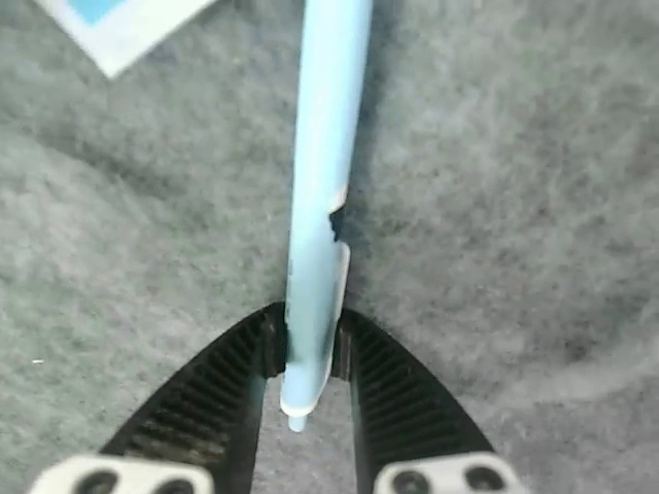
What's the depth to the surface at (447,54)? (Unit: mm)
86 millimetres.
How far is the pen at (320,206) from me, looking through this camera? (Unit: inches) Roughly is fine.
4 inches or so.
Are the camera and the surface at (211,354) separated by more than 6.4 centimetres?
yes
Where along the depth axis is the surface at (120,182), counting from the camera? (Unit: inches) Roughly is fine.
Depth: 4 inches.
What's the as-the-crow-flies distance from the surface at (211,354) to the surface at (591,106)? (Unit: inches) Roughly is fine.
4 inches or so.
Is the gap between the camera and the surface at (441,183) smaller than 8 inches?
yes
